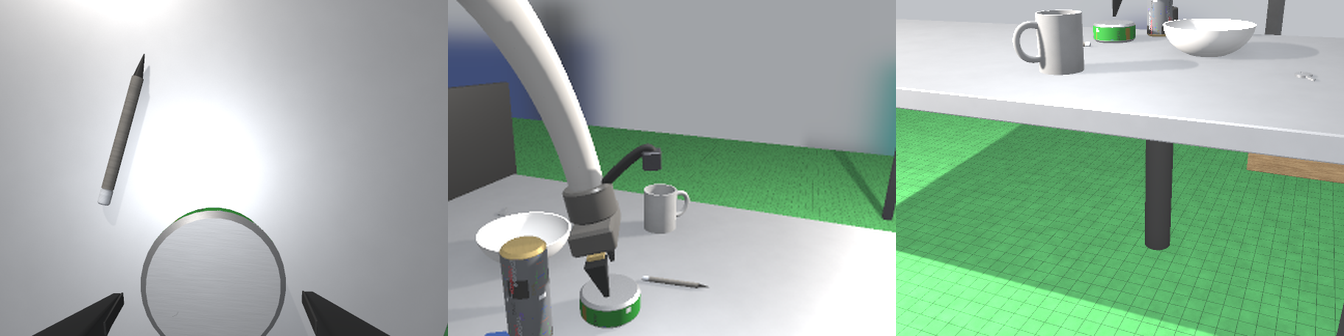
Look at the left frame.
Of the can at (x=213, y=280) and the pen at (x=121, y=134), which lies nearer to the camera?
the can
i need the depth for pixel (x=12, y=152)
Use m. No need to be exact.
0.21 m
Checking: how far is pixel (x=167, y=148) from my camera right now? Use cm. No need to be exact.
21 cm
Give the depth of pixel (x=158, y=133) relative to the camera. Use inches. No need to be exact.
8 in
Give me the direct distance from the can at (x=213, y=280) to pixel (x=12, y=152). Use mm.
163 mm
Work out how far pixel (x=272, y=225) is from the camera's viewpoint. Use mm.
211 mm
